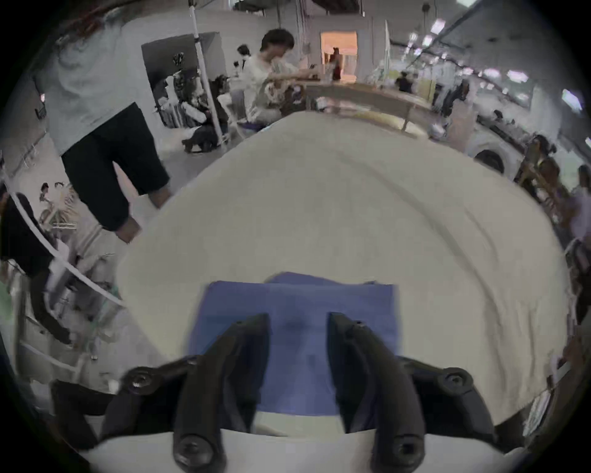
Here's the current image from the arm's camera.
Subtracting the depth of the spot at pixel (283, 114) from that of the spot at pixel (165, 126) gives 0.8 meters.
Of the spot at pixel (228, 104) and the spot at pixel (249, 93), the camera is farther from the spot at pixel (228, 104).
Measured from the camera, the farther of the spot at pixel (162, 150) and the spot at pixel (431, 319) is the spot at pixel (162, 150).
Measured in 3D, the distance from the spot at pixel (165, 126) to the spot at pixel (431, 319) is 3.8 meters.
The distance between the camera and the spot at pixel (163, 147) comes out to 2.1 meters.
